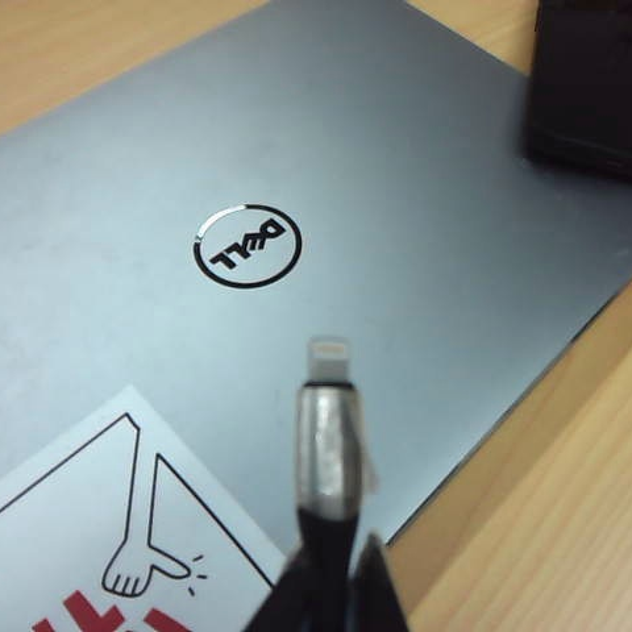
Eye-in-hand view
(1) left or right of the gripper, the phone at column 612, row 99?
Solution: Right, judging by the image.
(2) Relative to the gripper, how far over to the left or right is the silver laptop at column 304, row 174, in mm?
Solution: Roughly 31 mm to the left for the silver laptop at column 304, row 174.
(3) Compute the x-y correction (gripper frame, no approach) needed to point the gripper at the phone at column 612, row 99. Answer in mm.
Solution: In the tool frame, pointing the fingers straight at the phone at column 612, row 99 calls for a shift of 104 mm to the right and 34 mm up.
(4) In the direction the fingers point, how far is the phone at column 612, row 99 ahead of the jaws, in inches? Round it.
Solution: Approximately 9 in.
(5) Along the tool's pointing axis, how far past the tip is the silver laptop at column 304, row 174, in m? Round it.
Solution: Looks like 0.18 m.
